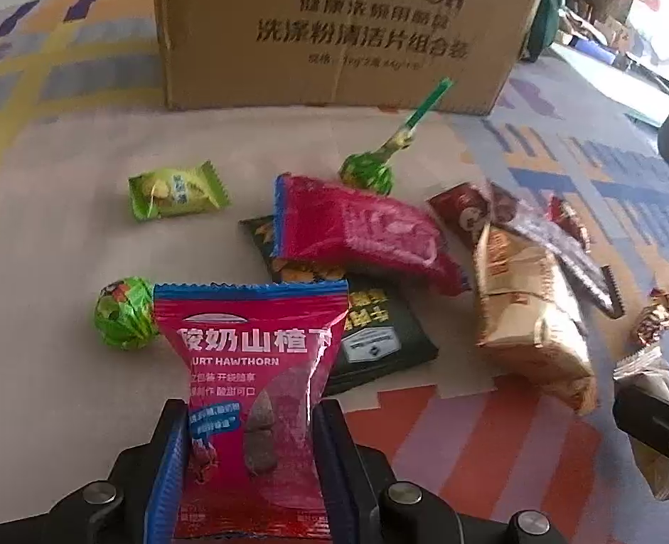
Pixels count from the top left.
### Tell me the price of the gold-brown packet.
I can't tell its price from the photo.

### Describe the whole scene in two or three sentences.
Assorted wrapped sweets and snack packets lie on a colorful patterned cloth, including green-wrapped candies, a dark pack and a gold-brown packet. A cardboard box with printed Chinese text stands behind them. In the foreground, black gripper fingers are on either side of a pinkish-red packet.

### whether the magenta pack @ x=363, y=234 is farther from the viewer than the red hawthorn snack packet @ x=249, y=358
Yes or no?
Yes

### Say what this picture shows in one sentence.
A black gripper is at a pinkish-red snack packet, with assorted wrapped candies and snacks spread on a patterned cloth in front of a cardboard box.

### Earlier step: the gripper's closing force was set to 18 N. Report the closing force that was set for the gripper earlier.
The closing force was set to 18 N.

